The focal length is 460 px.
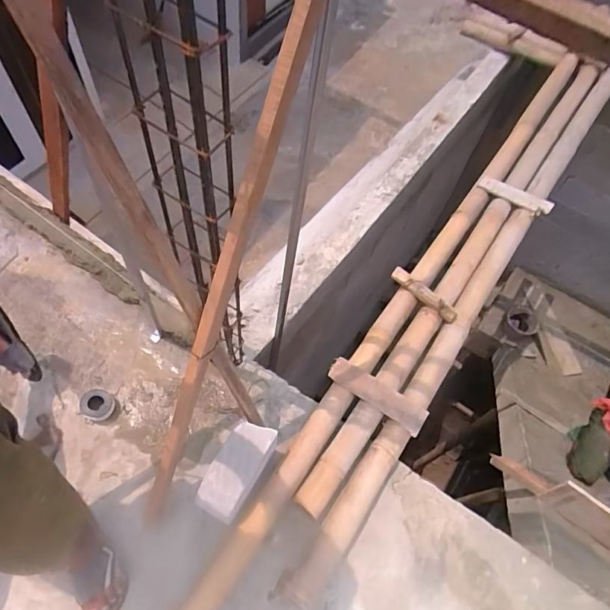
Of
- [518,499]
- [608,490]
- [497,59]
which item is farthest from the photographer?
[497,59]

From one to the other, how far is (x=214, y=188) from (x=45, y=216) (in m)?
1.09

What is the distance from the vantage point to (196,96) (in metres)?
0.66

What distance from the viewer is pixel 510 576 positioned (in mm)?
1188

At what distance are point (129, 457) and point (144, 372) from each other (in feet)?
0.85

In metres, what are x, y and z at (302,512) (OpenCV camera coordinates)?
(-0.007, 0.542, 1.163)

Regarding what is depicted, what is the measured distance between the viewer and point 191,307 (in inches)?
34.45

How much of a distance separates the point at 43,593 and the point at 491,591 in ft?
3.69

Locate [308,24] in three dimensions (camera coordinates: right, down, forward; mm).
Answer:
(3, -342, 595)

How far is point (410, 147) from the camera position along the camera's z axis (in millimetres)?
2226

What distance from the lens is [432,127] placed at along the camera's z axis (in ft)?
7.26

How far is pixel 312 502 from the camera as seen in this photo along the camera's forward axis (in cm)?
117.2

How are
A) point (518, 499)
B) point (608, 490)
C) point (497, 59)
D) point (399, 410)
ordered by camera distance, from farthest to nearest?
point (497, 59), point (608, 490), point (518, 499), point (399, 410)

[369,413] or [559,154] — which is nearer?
[369,413]

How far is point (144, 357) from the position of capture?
140.9 cm

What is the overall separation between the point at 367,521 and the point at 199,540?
454 millimetres

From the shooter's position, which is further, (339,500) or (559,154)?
(559,154)

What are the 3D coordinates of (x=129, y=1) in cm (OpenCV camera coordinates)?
(-22.3, -38.3, 60.7)

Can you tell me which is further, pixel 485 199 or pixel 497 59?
pixel 497 59

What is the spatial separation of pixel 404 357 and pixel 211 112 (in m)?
0.95

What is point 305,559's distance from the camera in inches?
43.18

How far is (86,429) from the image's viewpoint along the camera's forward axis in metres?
1.27

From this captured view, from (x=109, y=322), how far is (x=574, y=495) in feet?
5.42
